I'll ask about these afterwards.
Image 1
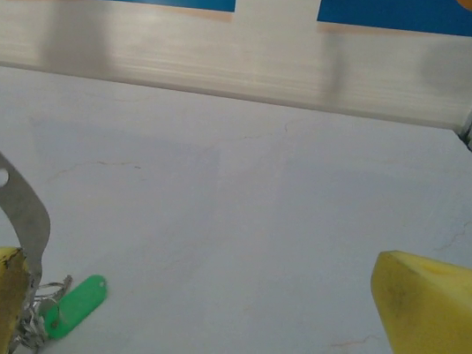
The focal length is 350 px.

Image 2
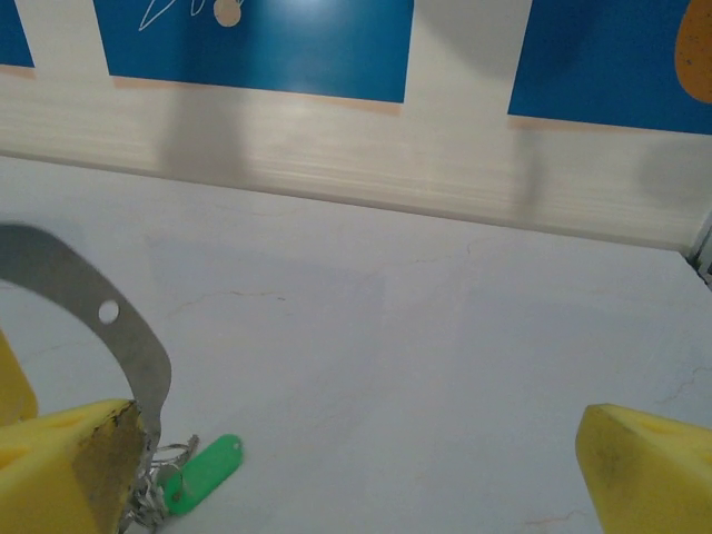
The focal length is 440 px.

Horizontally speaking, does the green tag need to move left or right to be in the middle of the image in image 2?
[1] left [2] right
2
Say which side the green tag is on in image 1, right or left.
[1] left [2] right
1
